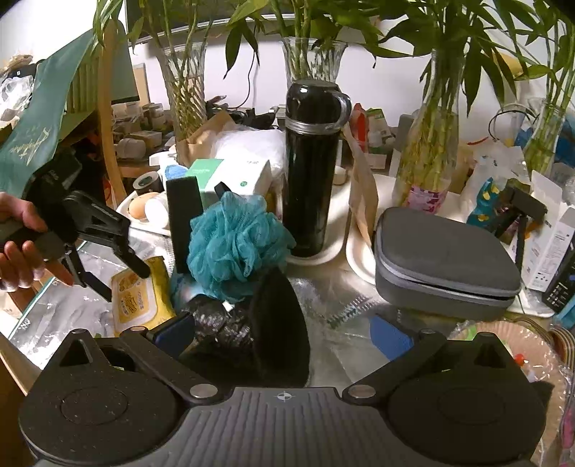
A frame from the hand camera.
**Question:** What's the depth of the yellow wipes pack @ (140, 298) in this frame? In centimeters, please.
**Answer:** Approx. 27.7 cm

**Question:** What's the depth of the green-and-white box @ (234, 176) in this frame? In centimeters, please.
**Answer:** Approx. 38.1 cm

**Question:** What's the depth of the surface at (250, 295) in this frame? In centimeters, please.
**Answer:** Approx. 28.1 cm

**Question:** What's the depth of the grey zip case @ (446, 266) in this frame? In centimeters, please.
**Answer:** Approx. 26.9 cm

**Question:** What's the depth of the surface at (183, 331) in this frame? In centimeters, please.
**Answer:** Approx. 10.9 cm

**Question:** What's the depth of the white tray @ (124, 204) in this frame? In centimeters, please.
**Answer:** Approx. 46.5 cm

